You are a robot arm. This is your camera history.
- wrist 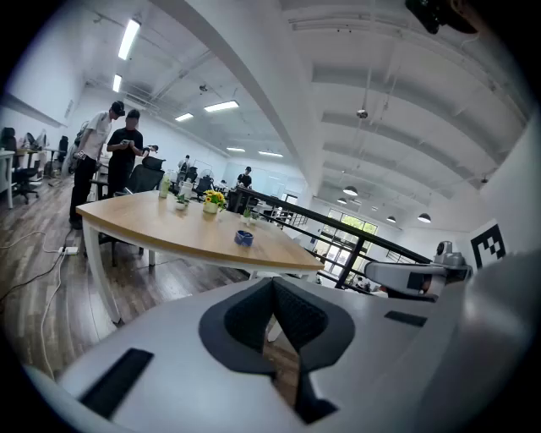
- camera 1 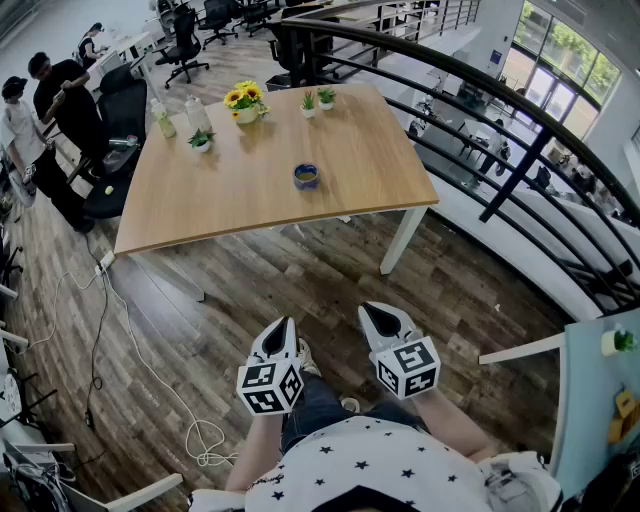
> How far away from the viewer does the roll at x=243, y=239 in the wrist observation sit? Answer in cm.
~56 cm
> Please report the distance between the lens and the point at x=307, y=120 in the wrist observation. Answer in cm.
~234 cm
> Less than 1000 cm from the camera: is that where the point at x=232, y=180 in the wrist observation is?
Yep
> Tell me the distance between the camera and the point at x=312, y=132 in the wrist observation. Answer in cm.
~284 cm
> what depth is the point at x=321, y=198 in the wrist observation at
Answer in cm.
~598 cm
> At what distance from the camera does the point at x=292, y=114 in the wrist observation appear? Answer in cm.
~179 cm
